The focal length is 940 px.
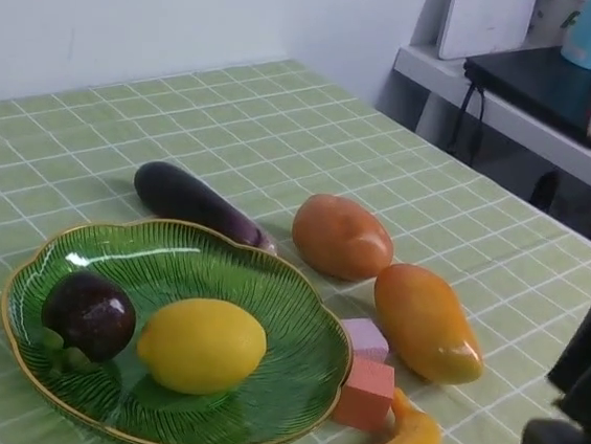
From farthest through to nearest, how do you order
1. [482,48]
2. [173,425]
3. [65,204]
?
[482,48] > [65,204] > [173,425]

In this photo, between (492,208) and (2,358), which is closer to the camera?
(2,358)

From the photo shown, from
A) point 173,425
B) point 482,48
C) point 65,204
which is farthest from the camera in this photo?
point 482,48

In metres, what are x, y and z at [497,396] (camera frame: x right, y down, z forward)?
(0.153, 0.133, 0.732)

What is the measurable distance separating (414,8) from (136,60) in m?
0.458

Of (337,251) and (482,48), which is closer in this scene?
(337,251)

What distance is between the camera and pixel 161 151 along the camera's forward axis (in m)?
0.930

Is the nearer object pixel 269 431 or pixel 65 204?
pixel 269 431

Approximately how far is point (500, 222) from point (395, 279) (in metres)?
0.271

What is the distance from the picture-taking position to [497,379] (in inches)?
29.57

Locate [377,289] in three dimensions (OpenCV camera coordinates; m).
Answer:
(0.065, 0.054, 0.761)

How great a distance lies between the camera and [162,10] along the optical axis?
1.005 metres

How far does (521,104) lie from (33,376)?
918 millimetres

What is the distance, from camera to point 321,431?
633 mm

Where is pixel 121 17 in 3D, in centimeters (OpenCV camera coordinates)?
(-17.9, -21.1, 97.0)

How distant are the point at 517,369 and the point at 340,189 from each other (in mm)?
273

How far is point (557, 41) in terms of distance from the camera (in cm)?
148.7

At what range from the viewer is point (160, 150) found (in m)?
0.934

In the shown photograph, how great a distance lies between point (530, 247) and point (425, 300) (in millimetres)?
267

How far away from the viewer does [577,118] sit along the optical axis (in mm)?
1260

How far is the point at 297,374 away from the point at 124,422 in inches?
5.06

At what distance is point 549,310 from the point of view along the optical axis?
86.5 cm

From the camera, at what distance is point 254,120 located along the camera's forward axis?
104.2cm
